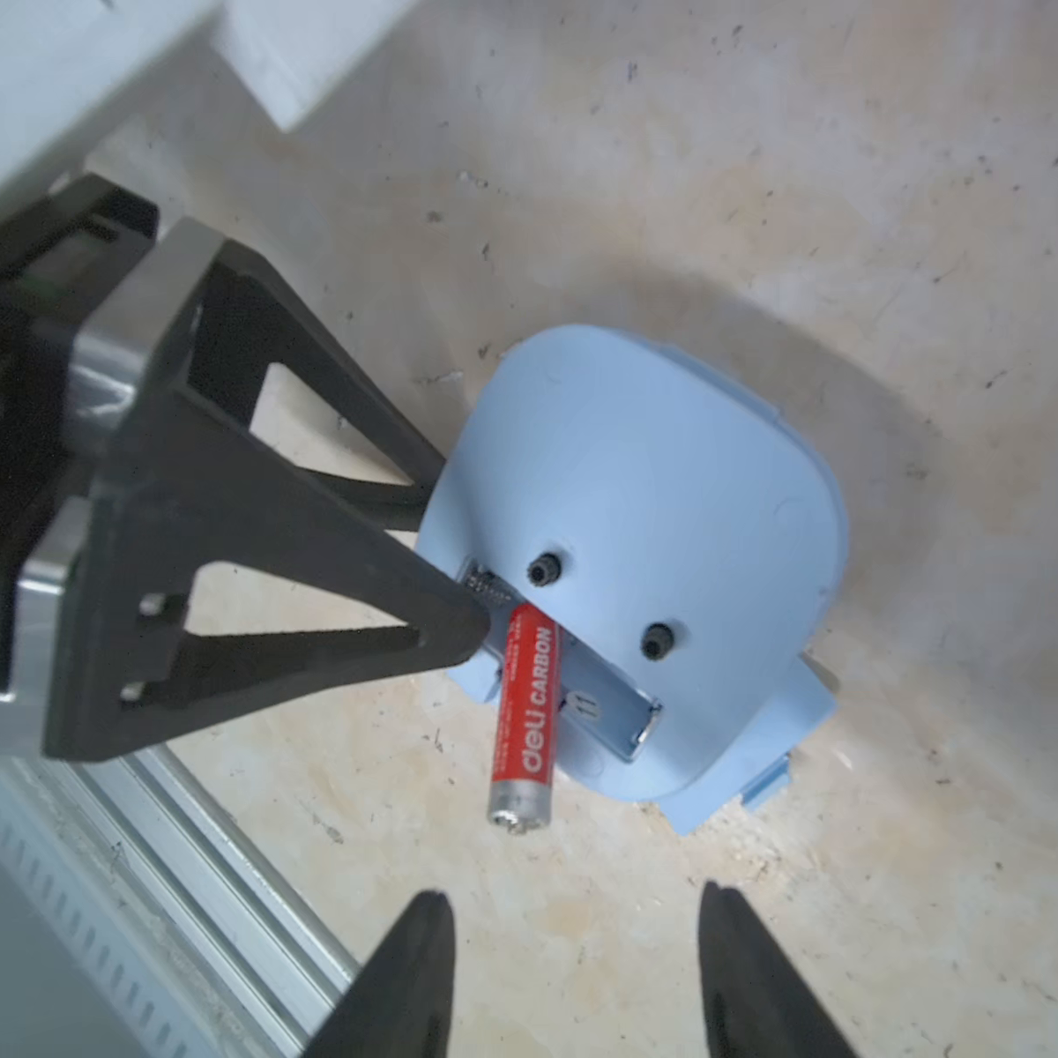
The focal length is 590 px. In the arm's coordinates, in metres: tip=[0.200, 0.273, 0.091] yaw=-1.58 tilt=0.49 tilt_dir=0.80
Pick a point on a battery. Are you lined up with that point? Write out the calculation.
Battery: pixel (527, 715)
Going straight down, the gripper lands at: (650, 774)
Offset right in the image ≈ -0.024 m
Offset up in the image ≈ 0.015 m
Image right, in the arm's axes = (cos(yaw), sin(yaw)) = (cos(-1.58), sin(-1.58)) = (-0.009, -1.000)
Image up, in the arm's axes = (-sin(yaw), cos(yaw)) = (1.000, -0.009)
Move = offset right × image right + offset up × image up = -0.024 × (-0.009, -1.000) + 0.015 × (1.000, -0.009) = (0.015, 0.024) m
New position = tip + move = (0.200, 0.273) + (0.015, 0.024) = (0.215, 0.297) m
Length of the move = √(0.015² + 0.024²) = 0.028 m
Lined up (within 0.02 m)? 0.028 ≥ 0.02, so no
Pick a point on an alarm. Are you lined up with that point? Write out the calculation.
Alarm: pixel (639, 474)
Going straight down, the gripper lands at: (650, 774)
Offset right in the image ≈ -0.004 m
Offset up in the image ≈ 0.063 m
Image right, in the arm's axes = (cos(yaw), sin(yaw)) = (cos(-1.58), sin(-1.58)) = (-0.009, -1.000)
Image up, in the arm's axes = (-sin(yaw), cos(yaw)) = (1.000, -0.009)
Move = offset right × image right + offset up × image up = -0.004 × (-0.009, -1.000) + 0.063 × (1.000, -0.009) = (0.063, 0.003) m
New position = tip + move = (0.200, 0.273) + (0.063, 0.003) = (0.263, 0.276) m
Length of the move = √(0.063² + 0.003²) = 0.063 m
Lined up (within 0.02 m)? 0.063 ≥ 0.02, so no
